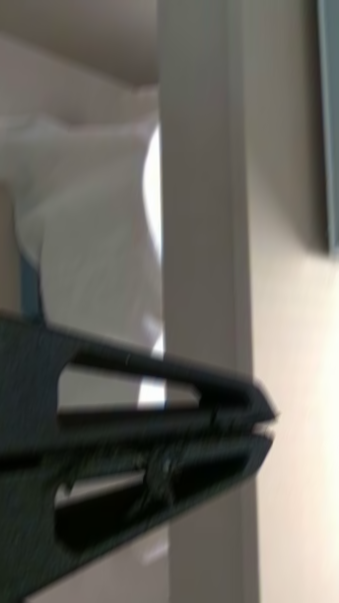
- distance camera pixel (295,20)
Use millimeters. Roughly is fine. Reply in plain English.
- 494 mm or so.
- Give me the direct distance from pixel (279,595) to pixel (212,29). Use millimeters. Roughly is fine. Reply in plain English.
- Estimated: 400 mm.
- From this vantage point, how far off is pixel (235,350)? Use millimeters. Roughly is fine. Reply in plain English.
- The depth is 434 mm.
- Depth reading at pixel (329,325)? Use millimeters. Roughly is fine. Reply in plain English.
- It's about 483 mm away.
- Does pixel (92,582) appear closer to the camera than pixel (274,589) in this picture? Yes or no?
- no
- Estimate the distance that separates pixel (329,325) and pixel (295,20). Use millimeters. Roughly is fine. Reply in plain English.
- Just about 226 mm.
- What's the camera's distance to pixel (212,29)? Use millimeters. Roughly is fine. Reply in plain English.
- Its depth is about 481 mm.
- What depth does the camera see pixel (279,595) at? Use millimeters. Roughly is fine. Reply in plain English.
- Looks like 411 mm.
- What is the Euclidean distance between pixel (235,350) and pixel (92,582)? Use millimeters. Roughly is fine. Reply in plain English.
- Roughly 578 mm.
